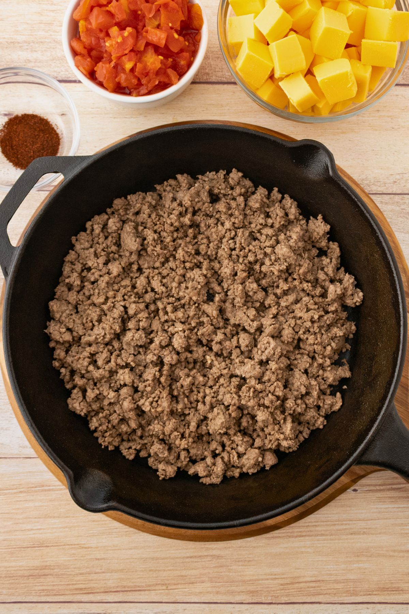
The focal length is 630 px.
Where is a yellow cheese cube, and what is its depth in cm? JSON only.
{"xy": [329, 33], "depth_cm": 41.9}
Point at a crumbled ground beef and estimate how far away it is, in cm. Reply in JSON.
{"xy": [203, 325], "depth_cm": 45.1}
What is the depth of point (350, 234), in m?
0.455
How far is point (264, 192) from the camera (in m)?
0.467
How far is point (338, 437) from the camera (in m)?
0.443
